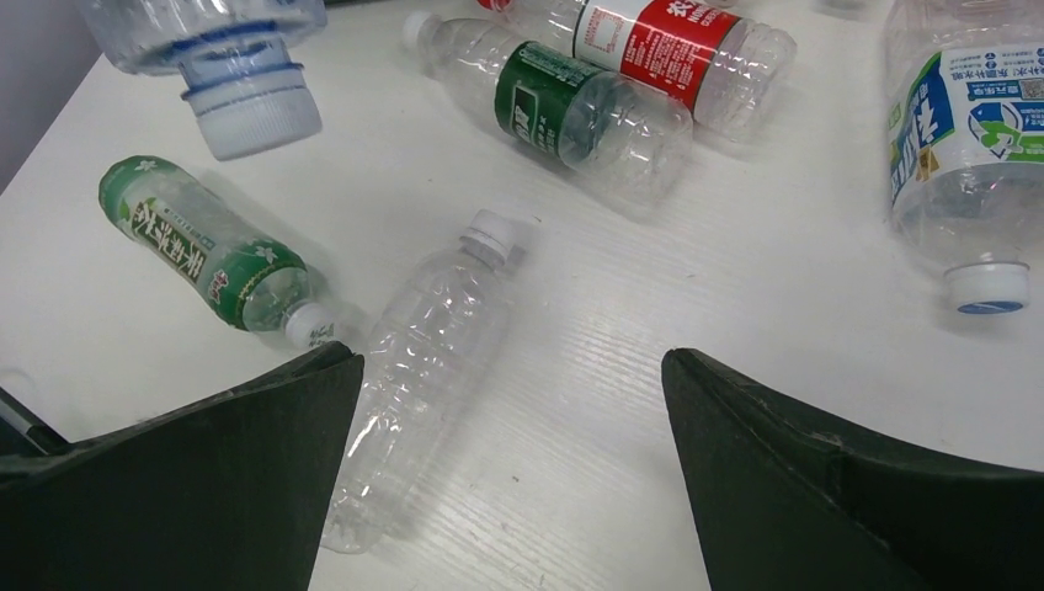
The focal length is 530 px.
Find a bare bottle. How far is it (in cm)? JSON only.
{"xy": [420, 357], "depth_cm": 32.7}
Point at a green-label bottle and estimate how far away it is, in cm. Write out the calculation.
Location: (203, 246)
Edge pixels: (193, 286), (248, 224)
Size in pixels = √((248 - 193)² + (286 - 224)²) = 83 px
Actual size ≈ 5.4 cm
Depth = focal length × actual size / size in pixels = 530 × 5.4 / 83 = 34.5 cm
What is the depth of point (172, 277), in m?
0.430
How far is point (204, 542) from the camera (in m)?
0.078
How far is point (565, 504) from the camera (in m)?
0.311
